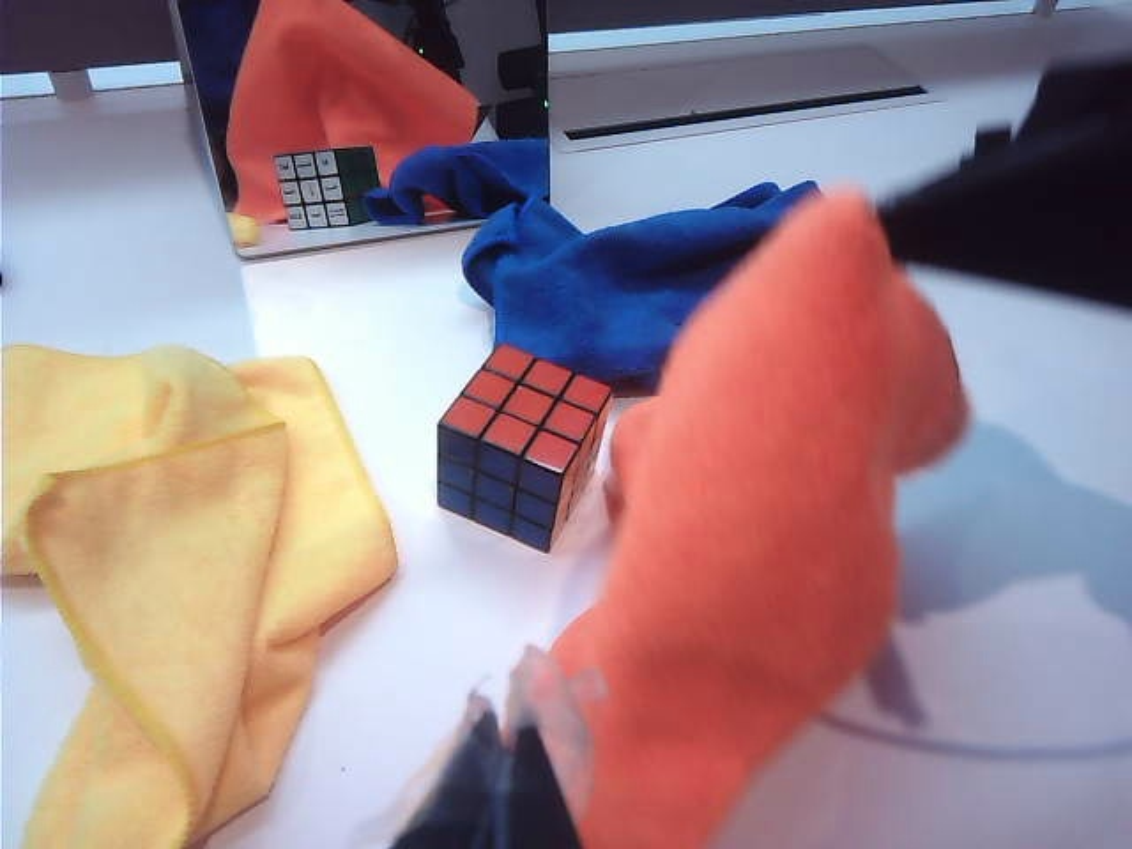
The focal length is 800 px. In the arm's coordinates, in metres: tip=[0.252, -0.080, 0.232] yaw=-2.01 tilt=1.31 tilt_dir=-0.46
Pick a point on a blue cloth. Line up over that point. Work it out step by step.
Blue cloth: at (598, 301)
Where the gripper would land: below the image
Offset right in the image: about 0.028 m
Offset up in the image: about 0.317 m
Image right, in the arm's axes = (cos(yaw), sin(yaw)) = (cos(-2.01), sin(-2.01)) = (-0.425, -0.905)
Image up, in the arm's axes = (-sin(yaw), cos(yaw)) = (0.905, -0.425)
Move = offset right * image right + offset up * image up = 0.028 * (-0.425, -0.905) + 0.317 * (0.905, -0.425) = (0.275, -0.160) m
Target = tip + move = (0.252, -0.080) + (0.275, -0.160) = (0.527, -0.240) m
Distance to move = sqrt(0.275^2 + (-0.160)^2) = 0.318 m
Already lined up (within 0.02 m)? 0.318 >= 0.02, so no
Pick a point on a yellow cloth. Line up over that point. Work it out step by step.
Yellow cloth: at (195, 513)
Where the gripper would land: below the image
Offset right in the image: about -0.131 m
Offset up in the image: about 0.162 m
Image right, in the arm's axes = (cos(yaw), sin(yaw)) = (cos(-2.01), sin(-2.01)) = (-0.425, -0.905)
Image up, in the arm's axes = (-sin(yaw), cos(yaw)) = (0.905, -0.425)
Move = offset right * image right + offset up * image up = -0.131 * (-0.425, -0.905) + 0.162 * (0.905, -0.425) = (0.202, 0.050) m
Target = tip + move = (0.252, -0.080) + (0.202, 0.050) = (0.454, -0.030) m
Distance to move = sqrt(0.202^2 + 0.050^2) = 0.208 m
Already lined up (within 0.02 m)? 0.208 >= 0.02, so no
